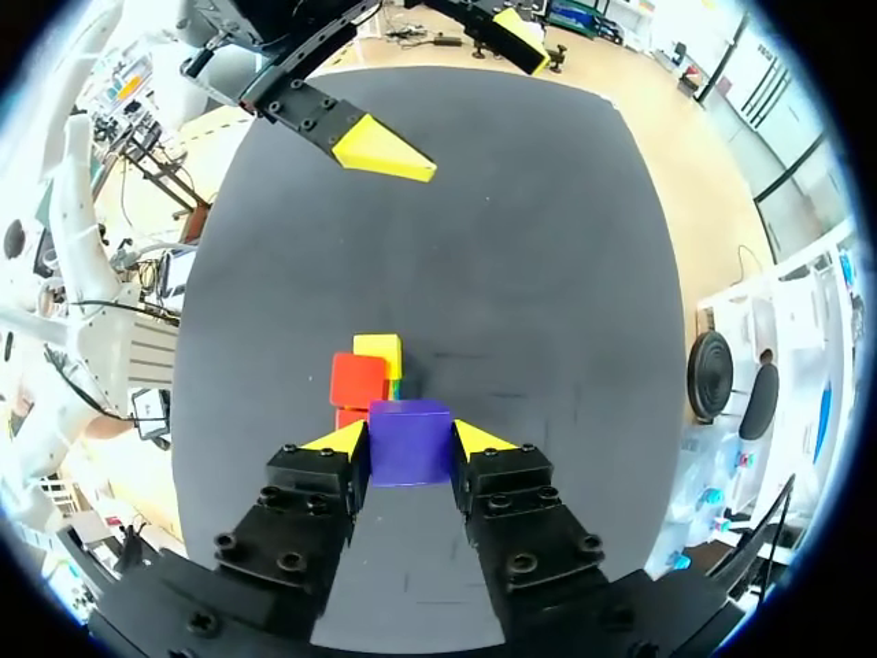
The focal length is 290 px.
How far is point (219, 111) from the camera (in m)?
1.44
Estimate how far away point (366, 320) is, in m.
0.28
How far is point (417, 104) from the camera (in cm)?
34.7
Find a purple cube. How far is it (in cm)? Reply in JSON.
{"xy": [409, 431], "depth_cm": 9.1}
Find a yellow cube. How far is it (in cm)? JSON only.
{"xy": [385, 346], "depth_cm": 19.1}
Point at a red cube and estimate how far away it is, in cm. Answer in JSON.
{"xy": [358, 376], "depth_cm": 15.6}
